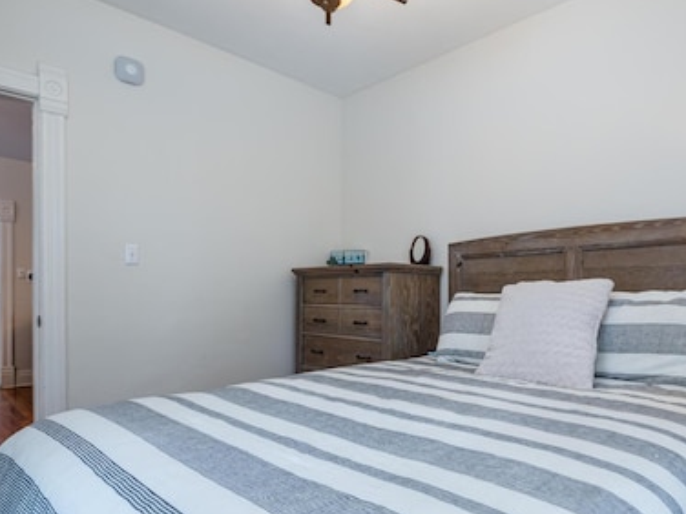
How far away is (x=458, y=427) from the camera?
108 cm

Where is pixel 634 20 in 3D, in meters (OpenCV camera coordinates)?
(1.34, -1.08, 2.12)

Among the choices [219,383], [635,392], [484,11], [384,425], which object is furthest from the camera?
[219,383]

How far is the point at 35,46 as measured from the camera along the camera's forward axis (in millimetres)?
2618

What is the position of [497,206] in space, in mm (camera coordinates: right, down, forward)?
(868, -277, 2628)

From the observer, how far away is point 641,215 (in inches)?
79.2

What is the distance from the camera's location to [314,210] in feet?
11.7

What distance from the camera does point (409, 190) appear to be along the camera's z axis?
10.4 ft

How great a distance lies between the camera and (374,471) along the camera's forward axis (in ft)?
2.73

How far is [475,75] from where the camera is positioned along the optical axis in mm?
2801

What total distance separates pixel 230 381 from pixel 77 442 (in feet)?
6.75

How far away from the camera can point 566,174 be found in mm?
2327

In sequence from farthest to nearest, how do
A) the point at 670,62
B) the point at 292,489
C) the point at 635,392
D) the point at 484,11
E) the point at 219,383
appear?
the point at 219,383, the point at 484,11, the point at 670,62, the point at 635,392, the point at 292,489

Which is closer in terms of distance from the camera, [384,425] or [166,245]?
[384,425]

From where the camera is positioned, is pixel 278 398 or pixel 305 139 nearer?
pixel 278 398

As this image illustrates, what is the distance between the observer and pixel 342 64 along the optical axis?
3228mm

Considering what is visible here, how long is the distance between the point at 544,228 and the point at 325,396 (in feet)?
5.03

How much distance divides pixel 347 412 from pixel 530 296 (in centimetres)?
95

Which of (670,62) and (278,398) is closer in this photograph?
(278,398)

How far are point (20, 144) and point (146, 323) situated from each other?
12.3 ft

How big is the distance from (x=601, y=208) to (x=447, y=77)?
1299mm

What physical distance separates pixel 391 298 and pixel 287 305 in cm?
104

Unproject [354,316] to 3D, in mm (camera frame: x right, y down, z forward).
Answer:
(86, 342, 2762)
